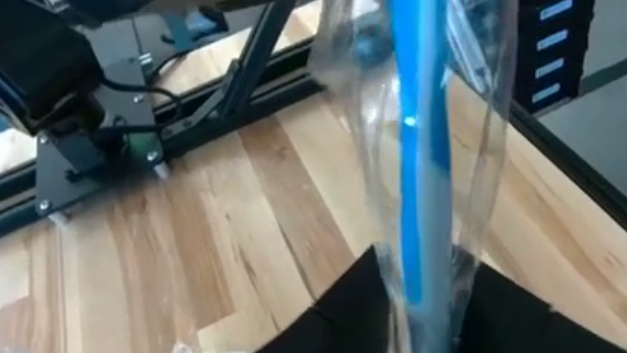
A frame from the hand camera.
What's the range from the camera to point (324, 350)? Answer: 0.062 m.
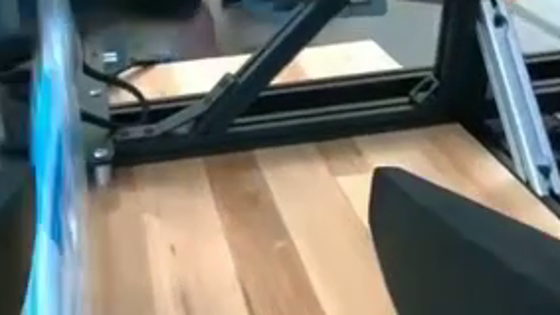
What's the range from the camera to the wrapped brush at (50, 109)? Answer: 0.129 m.
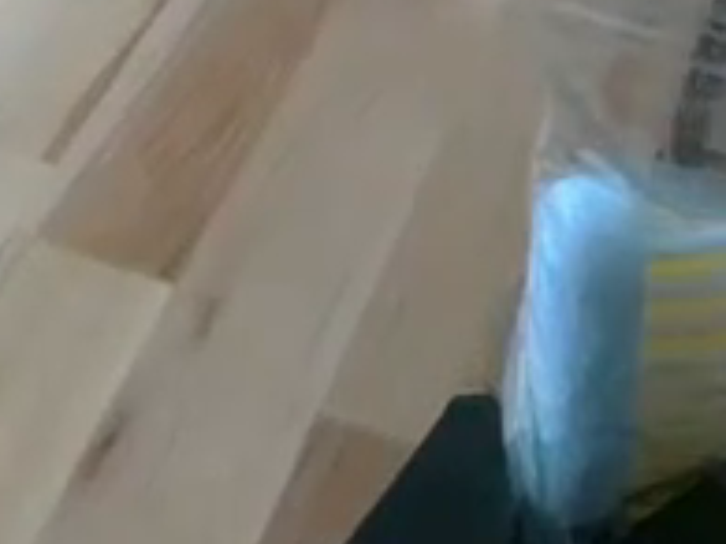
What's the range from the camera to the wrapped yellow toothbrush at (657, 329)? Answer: 0.080 m.
